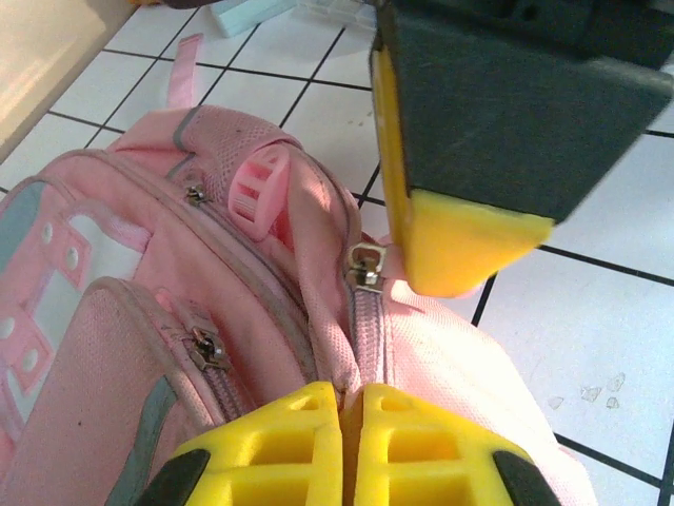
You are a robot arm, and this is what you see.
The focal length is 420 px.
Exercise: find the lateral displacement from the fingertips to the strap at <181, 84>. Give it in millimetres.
157 mm to the left.
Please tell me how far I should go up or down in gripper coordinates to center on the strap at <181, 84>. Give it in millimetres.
41 mm up.
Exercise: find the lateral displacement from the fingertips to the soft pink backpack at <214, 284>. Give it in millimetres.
46 mm to the left.
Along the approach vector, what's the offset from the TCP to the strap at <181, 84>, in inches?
14.9 in.
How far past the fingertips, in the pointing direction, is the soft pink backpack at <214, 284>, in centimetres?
6.3 cm.
